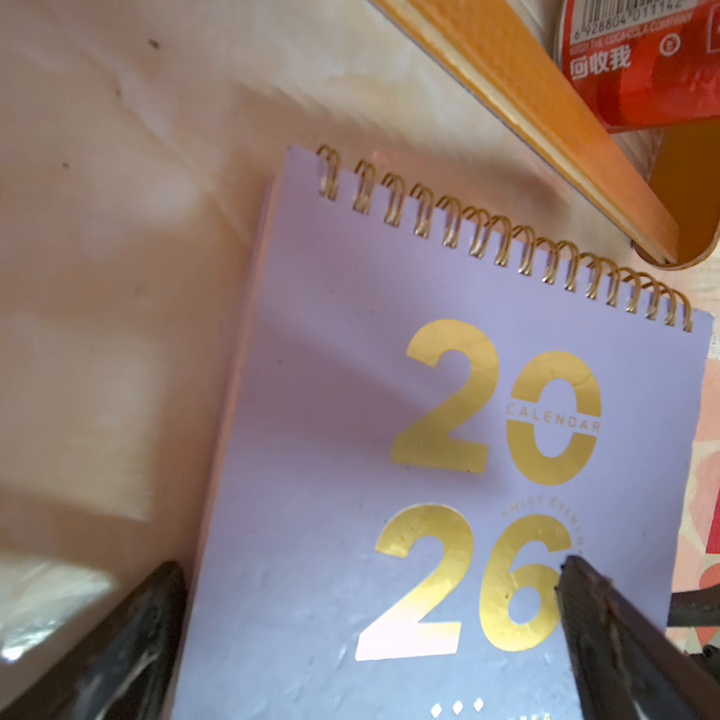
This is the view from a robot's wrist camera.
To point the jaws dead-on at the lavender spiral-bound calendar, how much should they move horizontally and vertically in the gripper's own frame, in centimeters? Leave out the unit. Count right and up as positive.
[2.5, 2.2]
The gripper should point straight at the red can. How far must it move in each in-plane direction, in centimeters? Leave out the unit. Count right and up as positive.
[9.7, 10.7]
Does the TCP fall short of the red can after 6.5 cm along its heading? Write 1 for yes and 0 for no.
1
